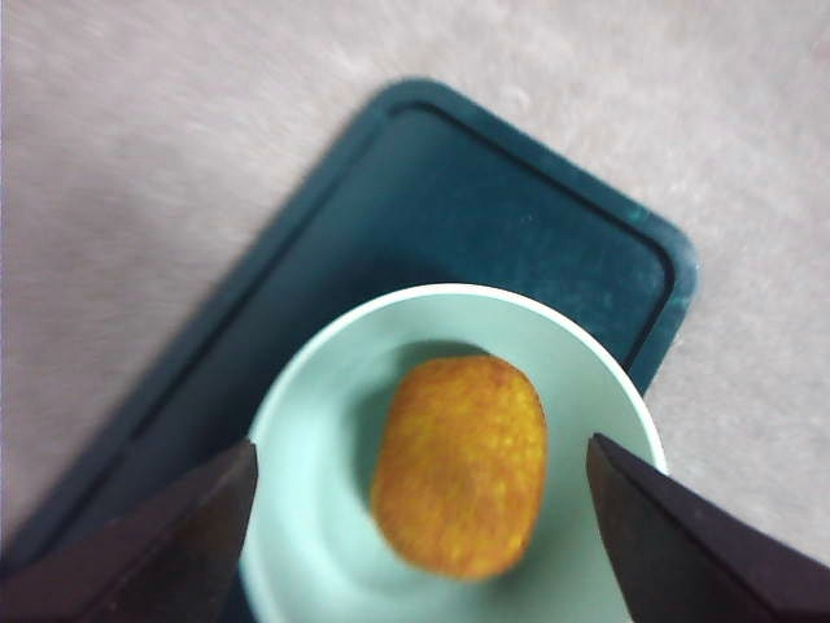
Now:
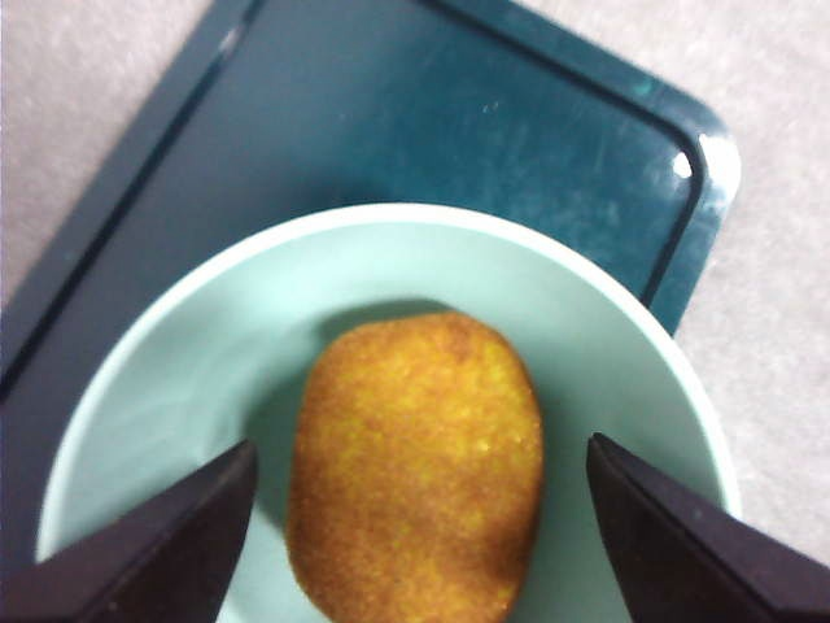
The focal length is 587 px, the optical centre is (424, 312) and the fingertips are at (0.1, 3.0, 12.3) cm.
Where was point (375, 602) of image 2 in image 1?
[431, 539]
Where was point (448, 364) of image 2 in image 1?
[489, 387]
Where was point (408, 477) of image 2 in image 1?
[459, 455]
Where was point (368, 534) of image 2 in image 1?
[431, 491]
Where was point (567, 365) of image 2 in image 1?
[567, 399]
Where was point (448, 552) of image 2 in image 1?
[481, 507]
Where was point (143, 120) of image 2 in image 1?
[287, 207]
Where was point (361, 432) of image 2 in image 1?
[431, 425]
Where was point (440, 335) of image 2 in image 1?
[485, 369]
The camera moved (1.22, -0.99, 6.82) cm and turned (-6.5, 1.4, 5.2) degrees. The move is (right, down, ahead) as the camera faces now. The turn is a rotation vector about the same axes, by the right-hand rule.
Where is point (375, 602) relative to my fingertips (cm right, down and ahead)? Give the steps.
Match in image 1: (431, 539)
Lens distortion: small
With the camera's turn undone = (431, 539) rotated by (6.5, -1.4, -5.2) degrees = (434, 465)
Shift in y = 465 − 602 = -137 px
Pixels from centre = 465 − 312 = 153 px
Depth = (focal length × move down − pixels from centre × move ahead) / shift = (587 × (-0.99) − 153 × 6.82) / (-137) = (-581.13 − 1043.46) / (-137) = -1624.59 / (-137) = 11.9 cm
Right of the camera = (x − centre x) × depth / focal length = (375 − 424) × 11.9 / 587 = -1.0 cm
Down from the camera = (y − centre y) × depth / focal length = (602 − 312) × 11.9 / 587 = 5.9 cm
Offset = (right, down, depth) − fingertips = (-1.0, 5.9, 11.9) − (0.1, 3.0, 12.3) = (-1.1, 2.9, -0.4) cm
Between the fingers? no
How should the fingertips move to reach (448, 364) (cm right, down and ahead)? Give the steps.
Match in image 1: (489, 387)
Lens distortion: small
With the camera's turn undone = (489, 387) rotated by (6.5, -1.4, -5.2) degrees = (478, 315)
Shift in y = 315 − 364 = -49 px
Pixels from centre = 315 − 312 = 3 px
Depth = (focal length × move down − pixels from centre × move ahead) / shift = (587 × (-0.99) − 3 × 6.82) / (-49) = (-581.13 − 20.46) / (-49) = -601.59 / (-49) = 12.3 cm
Right of the camera = (x − centre x) × depth / focal length = (448 − 424) × 12.3 / 587 = 0.5 cm
Down from the camera = (y − centre y) × depth / focal length = (364 − 312) × 12.3 / 587 = 1.1 cm
Offset = (right, down, depth) − fingertips = (0.5, 1.1, 12.3) − (0.1, 3.0, 12.3) = (0.4, -1.9, 0.0) cm
Between the fingers? maybe
